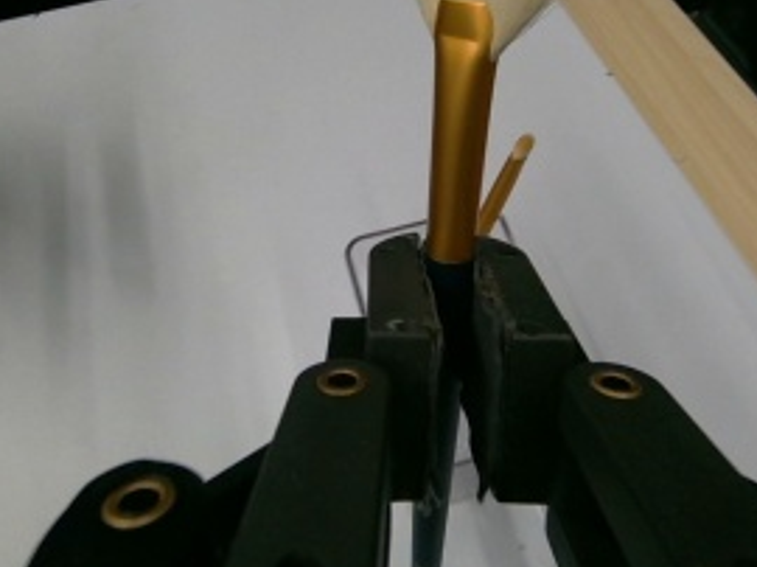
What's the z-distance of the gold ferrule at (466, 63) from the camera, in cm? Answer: 8.0 cm
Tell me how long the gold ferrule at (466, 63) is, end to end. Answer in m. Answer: 0.037 m
